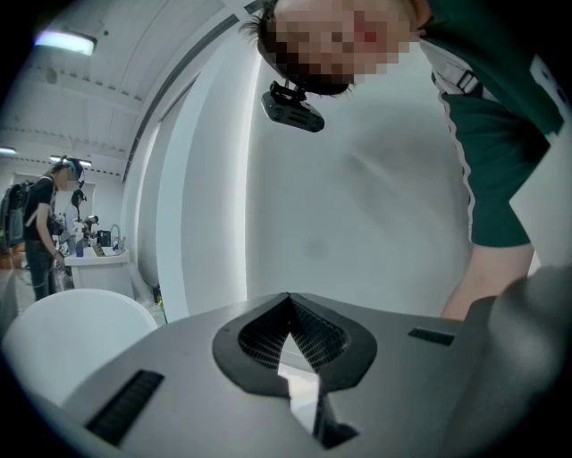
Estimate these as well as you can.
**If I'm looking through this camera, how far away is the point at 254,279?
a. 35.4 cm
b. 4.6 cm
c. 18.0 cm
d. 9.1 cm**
a

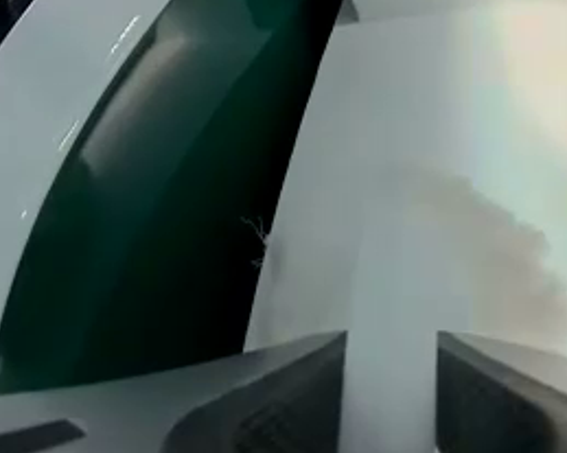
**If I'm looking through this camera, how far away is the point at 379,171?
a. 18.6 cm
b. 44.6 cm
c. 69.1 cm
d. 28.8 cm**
a

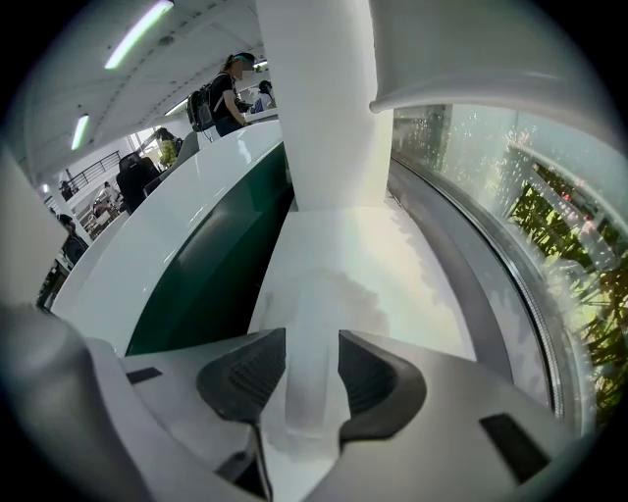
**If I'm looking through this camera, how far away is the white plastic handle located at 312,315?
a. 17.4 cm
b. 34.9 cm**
a

